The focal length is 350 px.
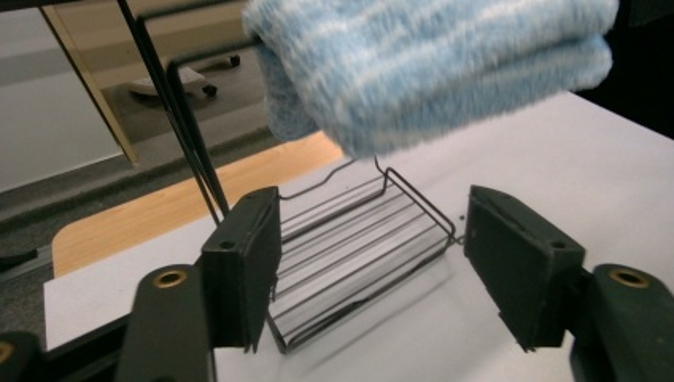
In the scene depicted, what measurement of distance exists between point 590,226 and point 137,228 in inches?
21.02

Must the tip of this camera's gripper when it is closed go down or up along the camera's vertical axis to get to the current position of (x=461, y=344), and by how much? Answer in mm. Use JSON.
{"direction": "down", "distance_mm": 129}

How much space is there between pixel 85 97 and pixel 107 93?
0.171 meters

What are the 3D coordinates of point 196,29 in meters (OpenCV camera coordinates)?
(-0.496, -0.571, 1.216)

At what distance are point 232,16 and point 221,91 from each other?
53.6 centimetres

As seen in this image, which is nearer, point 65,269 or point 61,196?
point 65,269

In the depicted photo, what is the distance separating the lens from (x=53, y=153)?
1.163 m

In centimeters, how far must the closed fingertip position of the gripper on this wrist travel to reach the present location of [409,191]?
33.2

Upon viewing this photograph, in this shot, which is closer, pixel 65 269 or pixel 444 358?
pixel 444 358

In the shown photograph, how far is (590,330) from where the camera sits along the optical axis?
0.206 ft

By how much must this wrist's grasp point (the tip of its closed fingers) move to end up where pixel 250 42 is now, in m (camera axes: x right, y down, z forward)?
(-0.041, -0.060, 0.011)

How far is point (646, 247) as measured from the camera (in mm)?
375

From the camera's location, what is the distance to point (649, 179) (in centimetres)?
45.4

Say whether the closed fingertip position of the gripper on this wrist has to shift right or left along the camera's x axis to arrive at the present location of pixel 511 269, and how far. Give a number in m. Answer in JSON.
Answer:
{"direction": "right", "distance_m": 0.029}

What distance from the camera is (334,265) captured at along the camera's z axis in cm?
35.7

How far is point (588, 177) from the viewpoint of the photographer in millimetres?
455

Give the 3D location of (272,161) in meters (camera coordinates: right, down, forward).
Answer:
(-0.091, -0.042, 0.498)

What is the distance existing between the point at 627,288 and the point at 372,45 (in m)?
0.091

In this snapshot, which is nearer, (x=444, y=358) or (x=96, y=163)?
(x=444, y=358)

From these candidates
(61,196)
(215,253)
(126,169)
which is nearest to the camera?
(215,253)

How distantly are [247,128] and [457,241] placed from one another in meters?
1.305

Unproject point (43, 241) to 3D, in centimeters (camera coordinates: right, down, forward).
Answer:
(-95.3, 16.6, 111.3)

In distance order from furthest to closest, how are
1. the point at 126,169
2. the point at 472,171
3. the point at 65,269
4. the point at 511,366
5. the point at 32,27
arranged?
the point at 126,169 > the point at 32,27 > the point at 472,171 > the point at 65,269 > the point at 511,366

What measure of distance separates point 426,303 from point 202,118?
1.490m

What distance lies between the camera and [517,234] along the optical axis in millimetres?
76

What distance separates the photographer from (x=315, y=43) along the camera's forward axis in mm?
110

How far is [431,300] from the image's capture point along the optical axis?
33.1 centimetres
